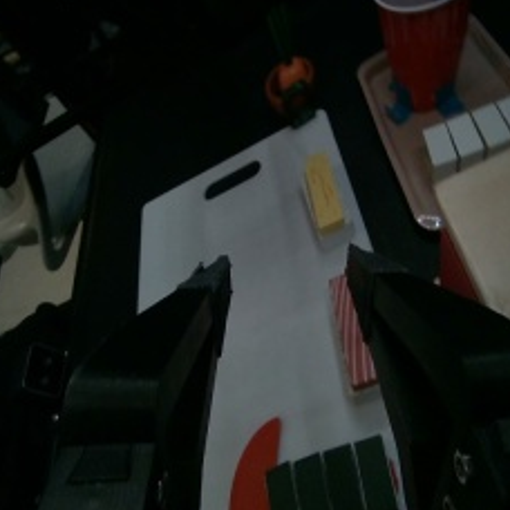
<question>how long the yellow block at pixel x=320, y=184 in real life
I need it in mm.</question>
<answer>74 mm.</answer>
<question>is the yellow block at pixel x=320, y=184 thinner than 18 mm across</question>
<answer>No.</answer>
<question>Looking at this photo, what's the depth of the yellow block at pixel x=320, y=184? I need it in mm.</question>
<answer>357 mm.</answer>
